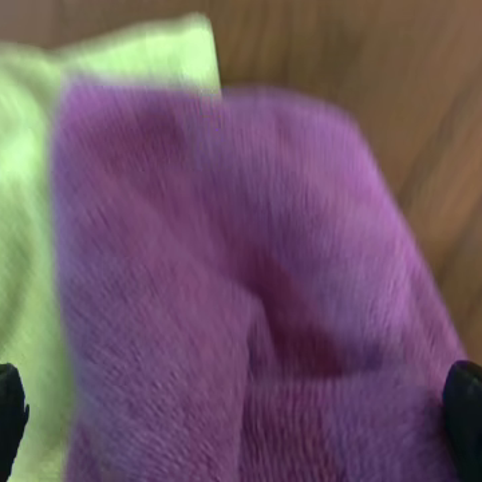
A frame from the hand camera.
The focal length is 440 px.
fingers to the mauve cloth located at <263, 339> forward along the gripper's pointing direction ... 0.012m
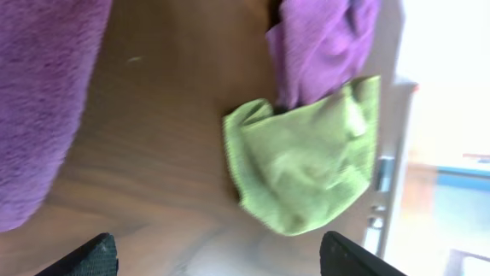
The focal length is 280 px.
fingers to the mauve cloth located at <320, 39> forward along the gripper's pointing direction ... 0.166m
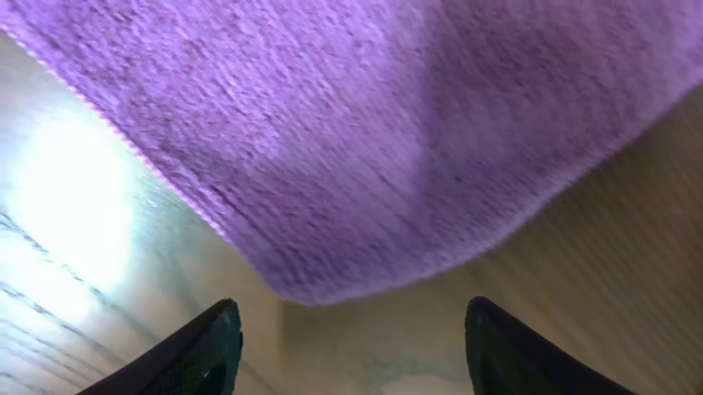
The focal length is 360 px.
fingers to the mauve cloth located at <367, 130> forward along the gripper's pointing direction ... 0.047m
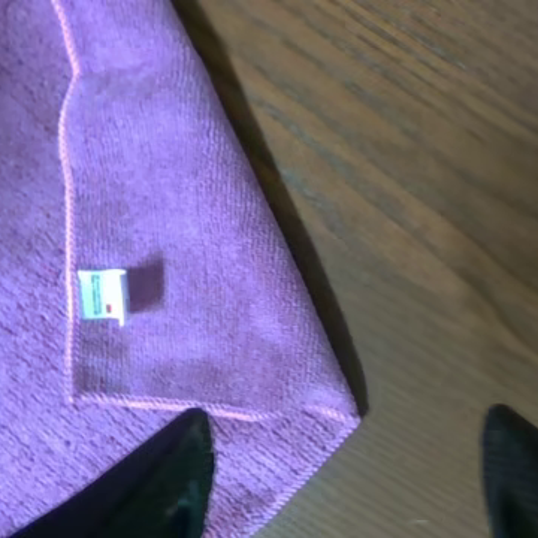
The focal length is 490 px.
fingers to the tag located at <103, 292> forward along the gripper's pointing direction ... 0.116m
